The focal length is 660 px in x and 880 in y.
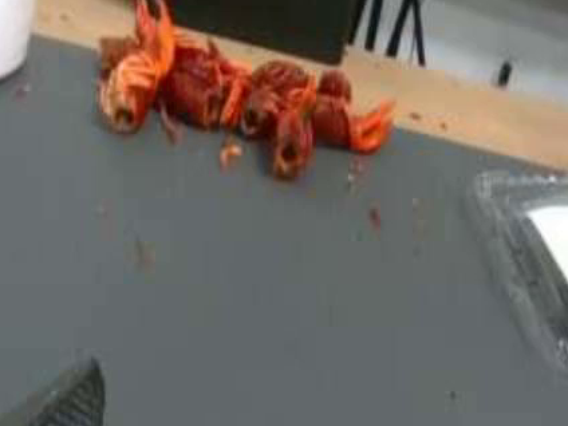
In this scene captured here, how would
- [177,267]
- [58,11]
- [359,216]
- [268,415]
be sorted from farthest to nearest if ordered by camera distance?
[58,11]
[359,216]
[177,267]
[268,415]

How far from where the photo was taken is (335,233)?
0.404 m

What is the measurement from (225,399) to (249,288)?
0.075 meters

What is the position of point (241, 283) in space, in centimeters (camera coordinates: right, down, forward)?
(-2.1, 2.7, 33.3)

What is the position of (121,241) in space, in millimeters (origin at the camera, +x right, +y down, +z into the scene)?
(-82, 12, 337)

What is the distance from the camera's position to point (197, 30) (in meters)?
0.704

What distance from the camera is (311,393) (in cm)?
27.5

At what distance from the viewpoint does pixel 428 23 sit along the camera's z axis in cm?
298.0

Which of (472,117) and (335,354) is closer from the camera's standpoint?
(335,354)

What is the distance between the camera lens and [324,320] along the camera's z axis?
32.3cm

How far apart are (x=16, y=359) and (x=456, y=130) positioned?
1.618 ft

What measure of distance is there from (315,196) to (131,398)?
21.5 cm

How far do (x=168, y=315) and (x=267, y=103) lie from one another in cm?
21.6

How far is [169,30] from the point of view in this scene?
497mm

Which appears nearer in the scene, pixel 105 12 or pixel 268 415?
pixel 268 415

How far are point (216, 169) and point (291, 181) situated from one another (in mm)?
51

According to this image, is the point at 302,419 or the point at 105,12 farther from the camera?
the point at 105,12

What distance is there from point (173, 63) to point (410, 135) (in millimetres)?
219

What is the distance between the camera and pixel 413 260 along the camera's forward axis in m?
0.398

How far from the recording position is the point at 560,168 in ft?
2.090

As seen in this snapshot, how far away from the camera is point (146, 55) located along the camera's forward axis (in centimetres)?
46.6

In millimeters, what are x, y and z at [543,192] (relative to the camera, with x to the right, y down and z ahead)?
(195, -11, 483)

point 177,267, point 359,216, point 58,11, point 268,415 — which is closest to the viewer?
point 268,415
